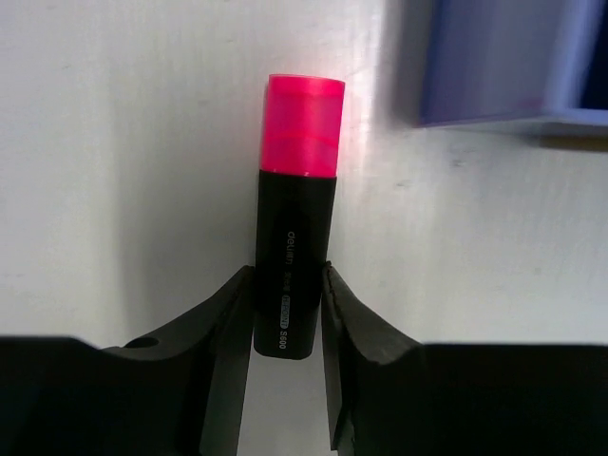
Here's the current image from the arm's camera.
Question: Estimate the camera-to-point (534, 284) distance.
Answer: 15.3 cm

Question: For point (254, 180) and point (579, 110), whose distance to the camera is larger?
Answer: Point (254, 180)

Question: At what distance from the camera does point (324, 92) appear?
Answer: 11.9 cm

